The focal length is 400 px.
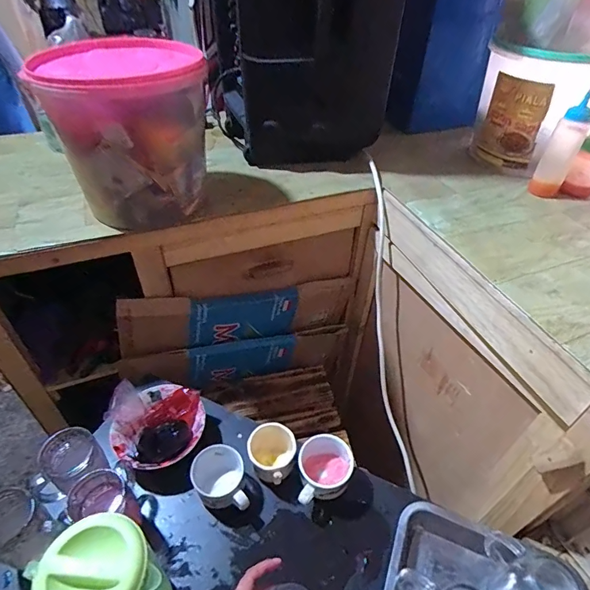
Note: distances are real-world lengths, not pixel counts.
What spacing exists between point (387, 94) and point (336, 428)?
730 mm

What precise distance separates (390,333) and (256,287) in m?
0.331

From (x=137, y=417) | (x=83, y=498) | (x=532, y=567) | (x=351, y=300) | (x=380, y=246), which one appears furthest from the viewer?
(x=351, y=300)

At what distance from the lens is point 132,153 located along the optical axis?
2.029ft

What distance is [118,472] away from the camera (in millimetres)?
608

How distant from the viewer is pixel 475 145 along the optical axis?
909mm

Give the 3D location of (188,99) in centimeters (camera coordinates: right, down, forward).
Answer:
(-16.9, -31.0, 63.7)

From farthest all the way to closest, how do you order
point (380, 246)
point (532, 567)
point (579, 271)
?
point (380, 246) > point (579, 271) > point (532, 567)

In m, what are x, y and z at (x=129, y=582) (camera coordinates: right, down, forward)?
(-0.171, 0.296, 0.413)

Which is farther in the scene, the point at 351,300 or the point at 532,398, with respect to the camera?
the point at 351,300

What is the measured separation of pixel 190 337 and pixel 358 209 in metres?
0.455

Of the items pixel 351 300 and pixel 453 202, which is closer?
pixel 453 202

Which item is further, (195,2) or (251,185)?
(195,2)

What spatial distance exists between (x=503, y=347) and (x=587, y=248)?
0.869 feet

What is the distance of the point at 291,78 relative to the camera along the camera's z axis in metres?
0.769

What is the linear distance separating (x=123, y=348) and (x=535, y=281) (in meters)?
0.770

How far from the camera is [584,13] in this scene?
706mm

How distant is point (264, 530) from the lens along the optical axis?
2.063ft

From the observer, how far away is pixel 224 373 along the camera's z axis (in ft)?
3.066

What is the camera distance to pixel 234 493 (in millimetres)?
616

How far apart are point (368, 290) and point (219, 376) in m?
0.420

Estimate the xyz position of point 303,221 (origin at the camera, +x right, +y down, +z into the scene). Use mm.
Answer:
(17, -151, 828)

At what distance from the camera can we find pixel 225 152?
3.095 ft
